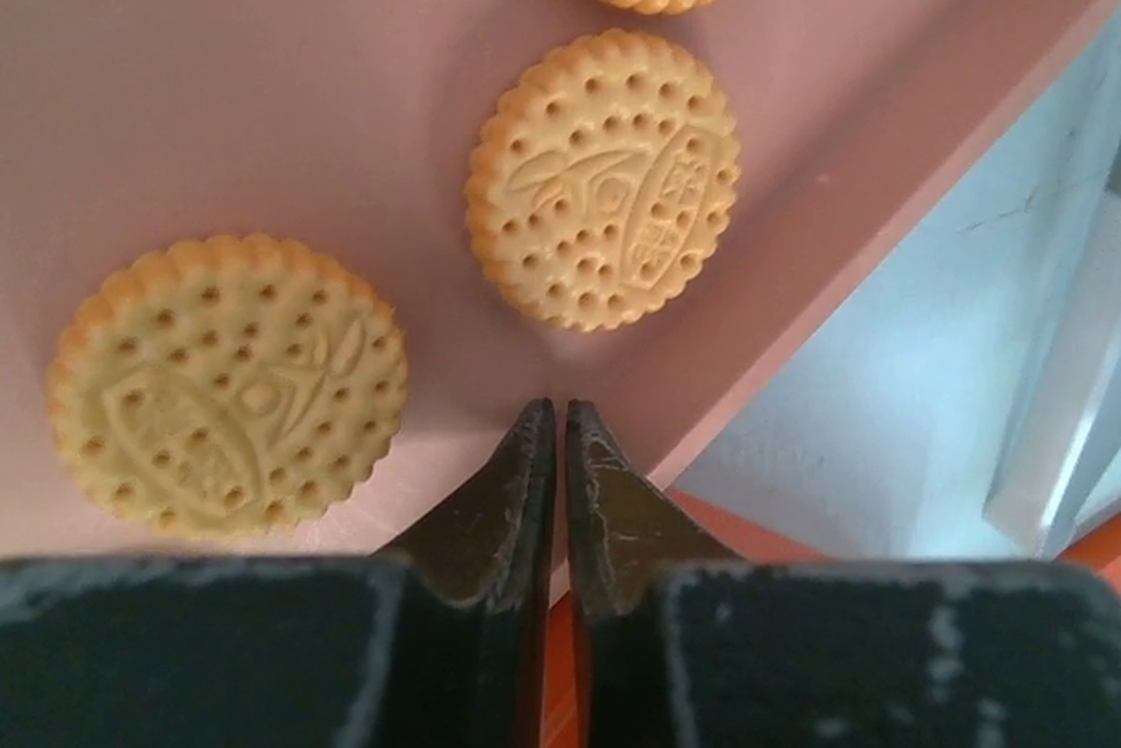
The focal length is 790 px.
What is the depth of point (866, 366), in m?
0.223
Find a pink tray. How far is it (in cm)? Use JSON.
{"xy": [158, 57], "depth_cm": 9.4}
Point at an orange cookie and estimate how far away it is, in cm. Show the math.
Pixel: (603, 162)
Edge pixels: (552, 324), (654, 37)
Span in pixels = √((654 - 552)² + (324 - 37)²) = 305 px
Actual span ≈ 4.6 cm
Distance from the camera = focal length · actual span / span in pixels = 790 · 4.6 / 305 = 11.9 cm
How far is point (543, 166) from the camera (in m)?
0.113
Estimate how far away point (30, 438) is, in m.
0.107
